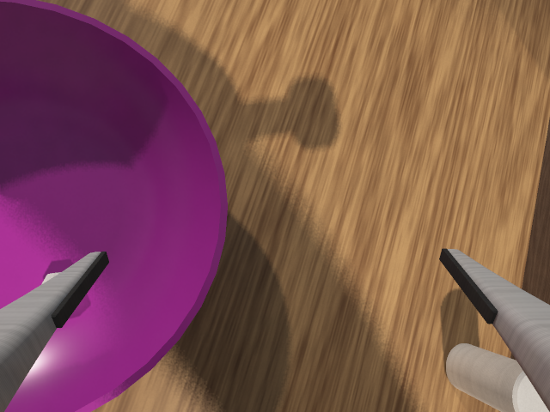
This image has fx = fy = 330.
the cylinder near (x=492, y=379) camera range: 16.9 cm
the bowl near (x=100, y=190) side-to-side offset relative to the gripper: 8.3 cm to the left
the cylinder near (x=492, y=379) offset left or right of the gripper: 11.3 cm to the right
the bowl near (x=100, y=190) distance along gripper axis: 5.6 cm
